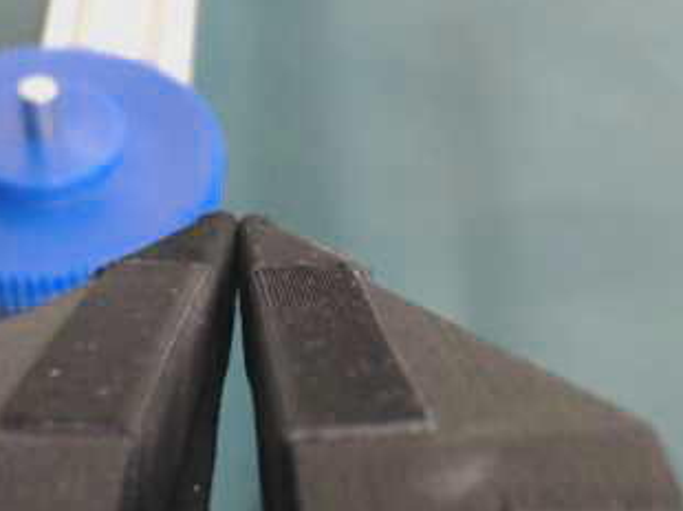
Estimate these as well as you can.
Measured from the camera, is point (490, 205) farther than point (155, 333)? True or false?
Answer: True
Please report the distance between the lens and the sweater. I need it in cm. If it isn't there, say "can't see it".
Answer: can't see it
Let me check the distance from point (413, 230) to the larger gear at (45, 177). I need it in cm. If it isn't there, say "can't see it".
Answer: Best guess: 15.2 centimeters.
